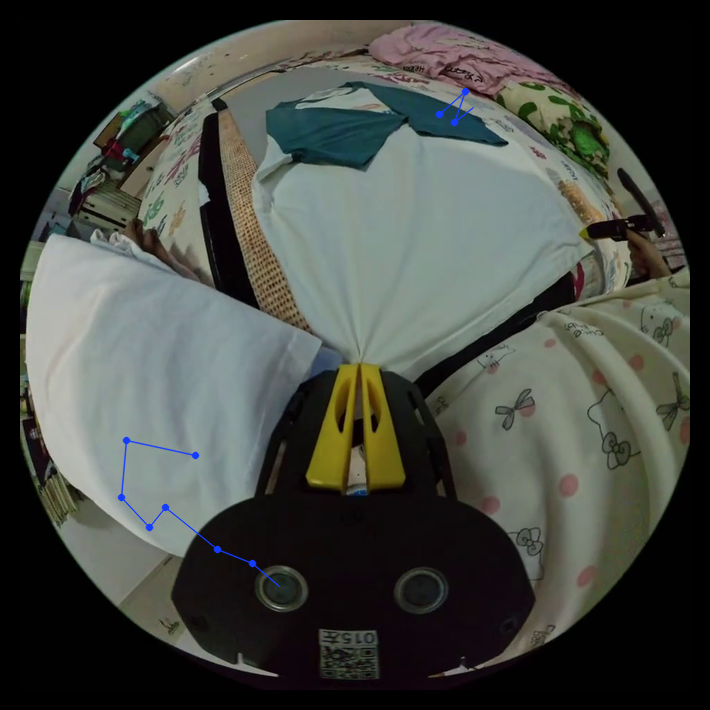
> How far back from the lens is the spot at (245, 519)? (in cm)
4.1 cm
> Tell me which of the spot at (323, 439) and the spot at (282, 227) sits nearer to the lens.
the spot at (323, 439)
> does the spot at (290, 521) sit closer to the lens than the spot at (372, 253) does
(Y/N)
Y
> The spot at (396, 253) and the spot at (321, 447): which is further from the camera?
the spot at (396, 253)
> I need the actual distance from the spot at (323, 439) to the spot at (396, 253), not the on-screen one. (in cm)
18.4 cm
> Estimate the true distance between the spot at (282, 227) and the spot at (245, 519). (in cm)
25.6 cm
